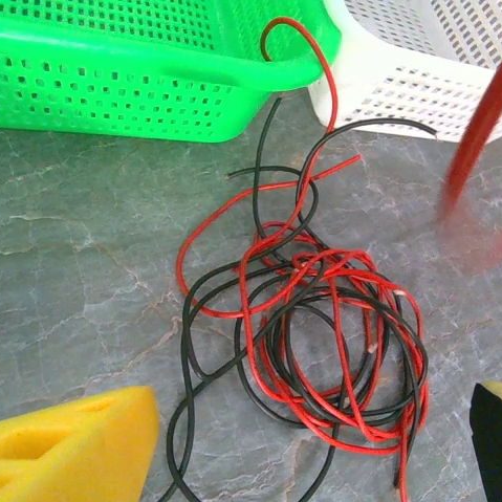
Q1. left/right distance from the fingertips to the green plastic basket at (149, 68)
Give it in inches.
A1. Roughly 2.8 inches to the left for the green plastic basket at (149, 68).

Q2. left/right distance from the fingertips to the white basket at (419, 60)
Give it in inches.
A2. Roughly 2.5 inches to the right for the white basket at (419, 60).

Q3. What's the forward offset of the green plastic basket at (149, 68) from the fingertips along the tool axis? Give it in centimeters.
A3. About 12.7 centimeters.

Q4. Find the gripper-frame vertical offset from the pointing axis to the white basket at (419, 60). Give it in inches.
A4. The up/down move of the end effector in its own frame that lines it up with the white basket at (419, 60) is 2.7 inches up.

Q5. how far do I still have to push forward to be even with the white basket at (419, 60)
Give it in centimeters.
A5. 20.6 centimeters along the approach axis.

